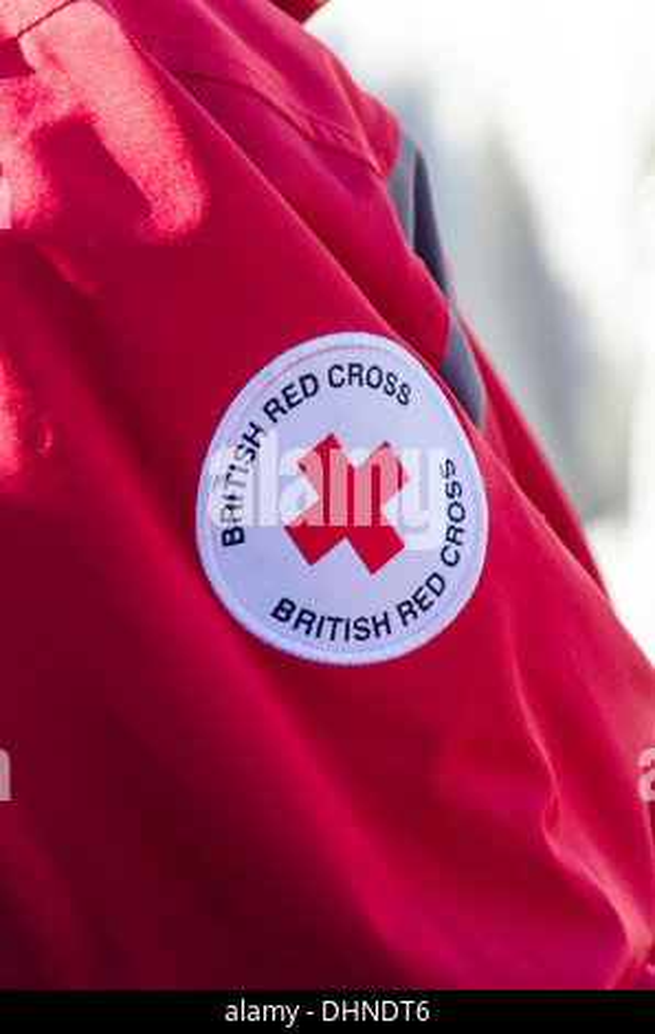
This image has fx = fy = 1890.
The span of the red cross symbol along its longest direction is 3 centimeters.
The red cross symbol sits 46 centimeters from the camera.
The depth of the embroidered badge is 45 centimeters.
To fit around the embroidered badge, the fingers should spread 8 centimeters.
